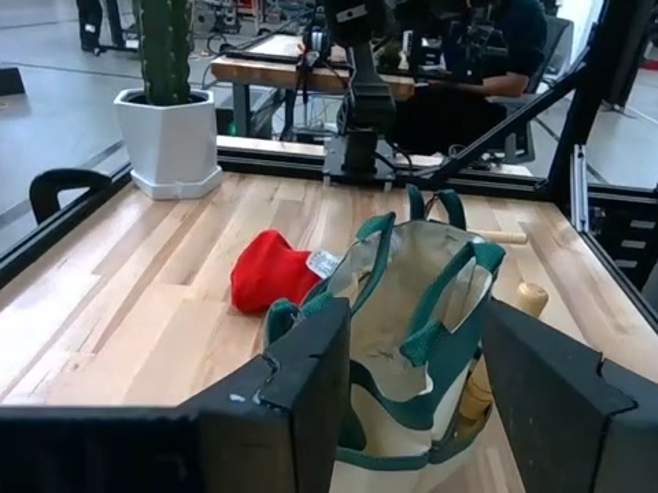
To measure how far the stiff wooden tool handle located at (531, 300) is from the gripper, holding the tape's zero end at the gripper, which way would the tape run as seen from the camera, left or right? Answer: Right
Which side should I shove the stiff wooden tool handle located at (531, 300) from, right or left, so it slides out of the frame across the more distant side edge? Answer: Right
